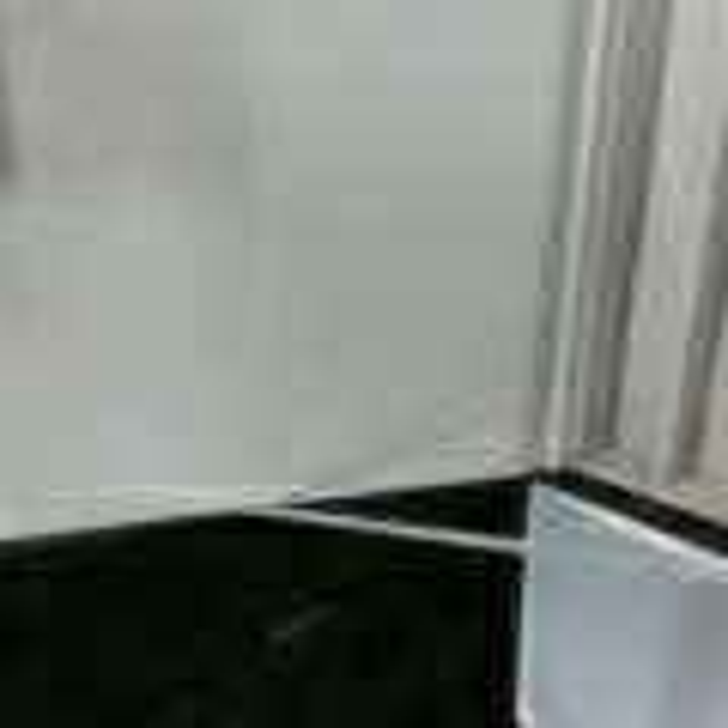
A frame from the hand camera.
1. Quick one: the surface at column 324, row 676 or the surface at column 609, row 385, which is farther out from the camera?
The surface at column 324, row 676.
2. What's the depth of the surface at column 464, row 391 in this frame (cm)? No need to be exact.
28 cm.
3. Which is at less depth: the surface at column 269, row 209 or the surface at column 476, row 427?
The surface at column 269, row 209.
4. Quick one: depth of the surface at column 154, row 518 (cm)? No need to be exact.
27 cm.
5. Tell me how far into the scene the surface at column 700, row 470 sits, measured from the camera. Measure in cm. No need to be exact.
30 cm.
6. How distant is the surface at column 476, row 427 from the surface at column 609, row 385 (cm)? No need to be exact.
5 cm.
